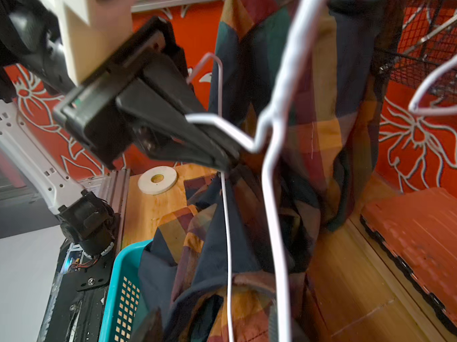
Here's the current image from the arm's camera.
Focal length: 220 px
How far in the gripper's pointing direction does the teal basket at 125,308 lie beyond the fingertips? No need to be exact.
17cm forward.

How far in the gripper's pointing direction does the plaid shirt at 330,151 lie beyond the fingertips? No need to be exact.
31cm forward.

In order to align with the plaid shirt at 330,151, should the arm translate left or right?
right

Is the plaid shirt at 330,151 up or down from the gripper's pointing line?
Down.

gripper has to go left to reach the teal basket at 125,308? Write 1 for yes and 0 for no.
1

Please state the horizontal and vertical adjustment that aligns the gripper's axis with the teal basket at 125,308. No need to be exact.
15cm left, 23cm down.

